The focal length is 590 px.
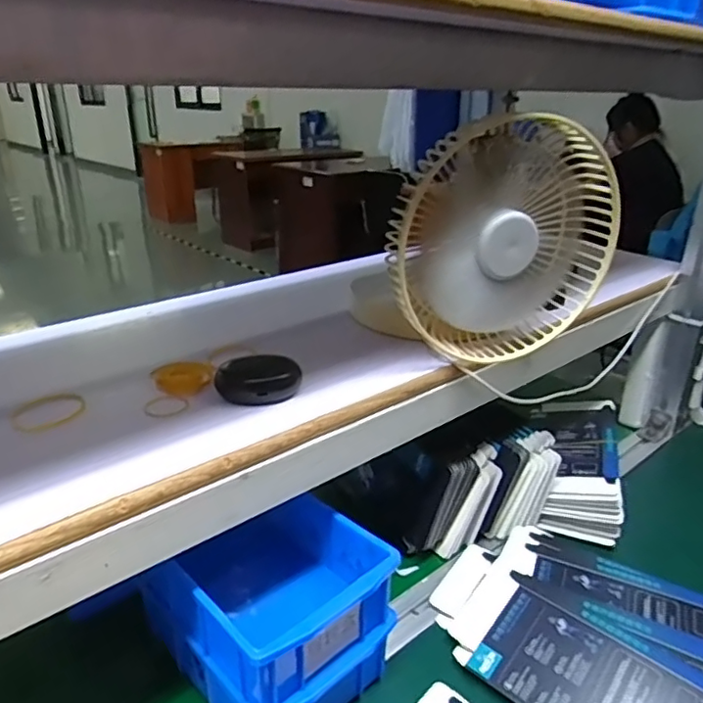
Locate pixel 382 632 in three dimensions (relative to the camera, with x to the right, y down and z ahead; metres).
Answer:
(0.024, 0.217, 0.457)

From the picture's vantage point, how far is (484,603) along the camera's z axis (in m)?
0.546

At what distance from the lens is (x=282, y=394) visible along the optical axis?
1.445 ft

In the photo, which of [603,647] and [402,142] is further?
[402,142]

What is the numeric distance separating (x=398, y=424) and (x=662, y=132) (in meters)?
2.313

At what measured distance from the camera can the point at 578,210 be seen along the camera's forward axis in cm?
51.6

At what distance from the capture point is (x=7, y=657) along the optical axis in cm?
52.1

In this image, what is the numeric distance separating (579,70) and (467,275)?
0.675m

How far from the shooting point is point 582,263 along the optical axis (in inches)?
21.09

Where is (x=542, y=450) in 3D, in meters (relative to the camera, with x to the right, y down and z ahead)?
(0.206, 0.107, 0.638)

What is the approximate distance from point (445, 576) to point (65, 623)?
0.362 m

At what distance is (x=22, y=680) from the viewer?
52.2cm

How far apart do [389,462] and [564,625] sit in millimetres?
224

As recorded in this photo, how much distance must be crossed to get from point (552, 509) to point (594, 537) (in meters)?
0.051

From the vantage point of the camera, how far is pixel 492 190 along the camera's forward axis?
1.623ft

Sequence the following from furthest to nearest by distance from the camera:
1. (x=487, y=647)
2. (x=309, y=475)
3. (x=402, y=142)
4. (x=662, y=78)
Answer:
1. (x=402, y=142)
2. (x=662, y=78)
3. (x=487, y=647)
4. (x=309, y=475)

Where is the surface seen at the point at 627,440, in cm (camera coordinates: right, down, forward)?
(39.2, 12.6, 84.4)

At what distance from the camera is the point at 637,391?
84.4cm

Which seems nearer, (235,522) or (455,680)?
(235,522)

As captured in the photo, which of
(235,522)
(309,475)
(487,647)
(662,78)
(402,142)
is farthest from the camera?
(402,142)

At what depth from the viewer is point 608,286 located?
921mm

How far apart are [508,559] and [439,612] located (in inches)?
3.64

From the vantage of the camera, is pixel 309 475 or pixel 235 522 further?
pixel 309 475
